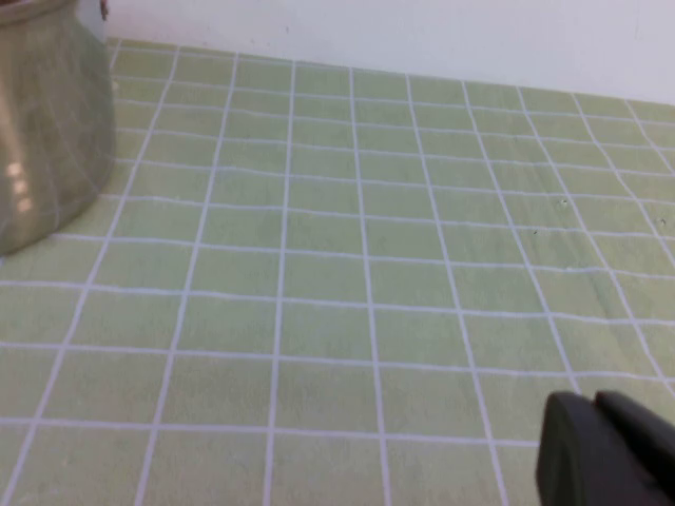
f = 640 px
| pixel x=322, y=395 depth estimate | 29 cm |
| pixel x=423, y=80 / pixel x=213, y=393 distance | 36 cm |
| camera depth of pixel x=423, y=80 | 54 cm |
| pixel x=331, y=292 depth estimate | 34 cm |
| range pixel x=177, y=231 to pixel x=223, y=371 | 10 cm |
| depth at pixel x=223, y=371 | 29 cm |
| pixel x=189, y=201 depth estimate | 38 cm |
